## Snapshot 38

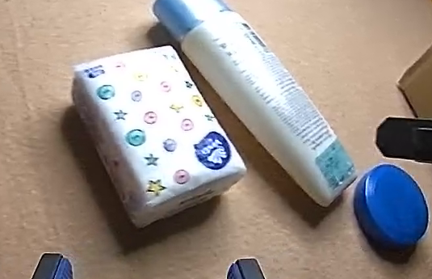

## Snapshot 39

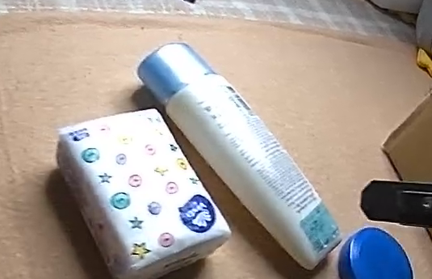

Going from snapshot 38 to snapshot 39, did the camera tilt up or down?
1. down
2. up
2
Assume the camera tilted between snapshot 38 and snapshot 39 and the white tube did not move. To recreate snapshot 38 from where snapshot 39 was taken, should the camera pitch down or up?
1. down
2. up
1
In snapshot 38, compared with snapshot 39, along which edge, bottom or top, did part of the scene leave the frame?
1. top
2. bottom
1
